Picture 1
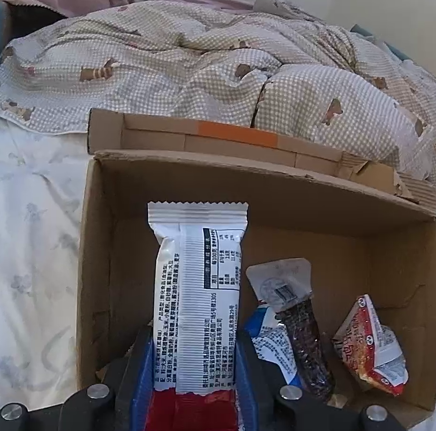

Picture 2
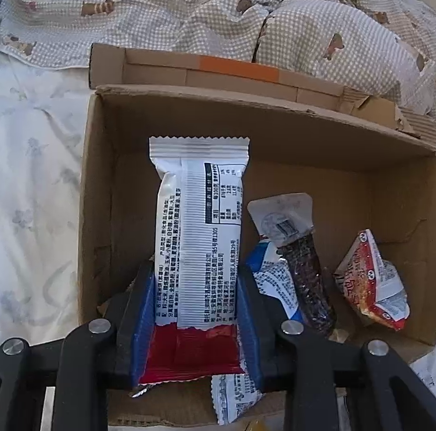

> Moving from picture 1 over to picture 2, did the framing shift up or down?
down
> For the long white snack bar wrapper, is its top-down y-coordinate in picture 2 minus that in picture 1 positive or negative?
negative
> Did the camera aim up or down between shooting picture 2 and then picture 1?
up
